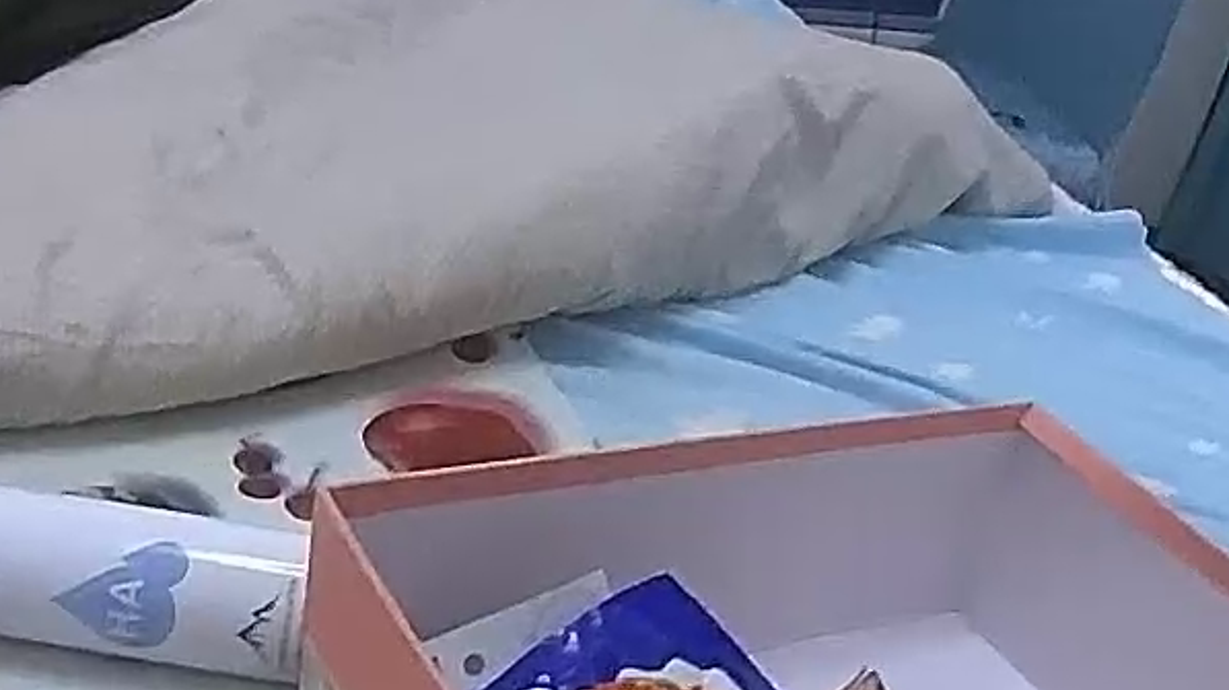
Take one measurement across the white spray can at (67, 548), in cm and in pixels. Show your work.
Actual span ≈ 5.7 cm
Edge pixels: (53, 644), (76, 497)
Apparent span = √((76 − 53)² + (644 − 497)²) = 149 px
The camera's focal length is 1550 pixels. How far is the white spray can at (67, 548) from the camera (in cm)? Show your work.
Depth = focal length × actual span / apparent span = 1550 × 5.7 / 149 = 59.3 cm
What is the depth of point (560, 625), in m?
0.551
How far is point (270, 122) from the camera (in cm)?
83.0
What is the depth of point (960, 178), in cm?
106.9
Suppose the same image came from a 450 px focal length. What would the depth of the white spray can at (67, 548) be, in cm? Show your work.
Depth = focal length × actual span / apparent span = 450 × 5.7 / 149 = 17.2 cm
